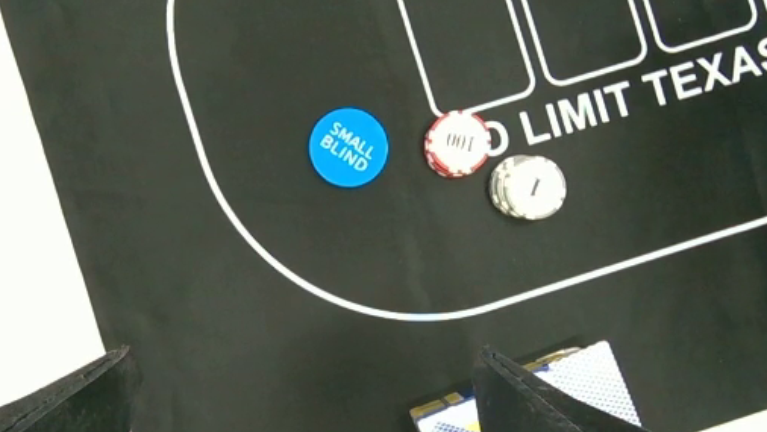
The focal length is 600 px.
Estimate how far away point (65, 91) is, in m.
0.376
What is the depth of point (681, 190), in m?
0.392
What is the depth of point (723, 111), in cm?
39.2
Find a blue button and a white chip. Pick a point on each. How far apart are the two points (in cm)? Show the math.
Blue button: pixel (347, 141), depth ≈ 37.9 cm
White chip: pixel (458, 137), depth ≈ 37.6 cm
Offset in the image plane ≈ 7.0 cm
Depth offset = 37.9 - 37.6 = 0.3 cm
Straight-line distance = sqrt(offset in the image plane^2 + depth offset^2) = sqrt(7.0^2 + 0.3^2) = 7.0 cm
